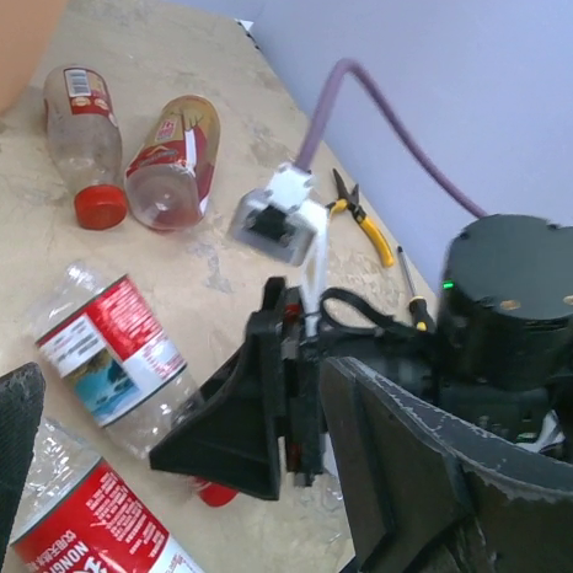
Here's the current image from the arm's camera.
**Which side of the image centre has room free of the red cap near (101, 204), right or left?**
Right.

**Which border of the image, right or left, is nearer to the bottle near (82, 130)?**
Left.

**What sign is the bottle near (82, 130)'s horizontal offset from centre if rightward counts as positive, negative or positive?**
Negative.

